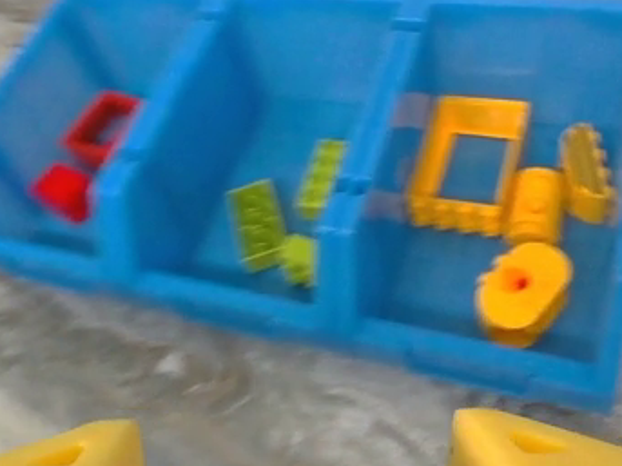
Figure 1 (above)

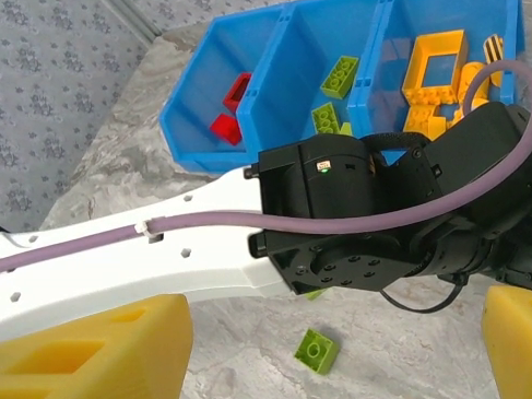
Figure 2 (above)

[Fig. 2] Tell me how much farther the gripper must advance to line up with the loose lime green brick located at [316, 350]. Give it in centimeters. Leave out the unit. 22.8
